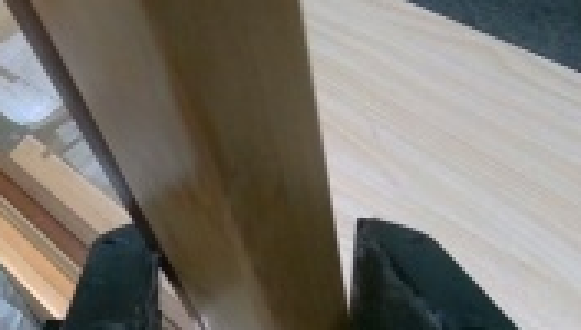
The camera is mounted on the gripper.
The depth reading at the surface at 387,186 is 335mm.
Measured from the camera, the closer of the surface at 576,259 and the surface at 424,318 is the surface at 424,318.
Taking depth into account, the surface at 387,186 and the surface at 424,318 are 258mm apart.
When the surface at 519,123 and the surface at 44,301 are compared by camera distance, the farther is the surface at 519,123.
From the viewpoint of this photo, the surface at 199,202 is 76mm away.
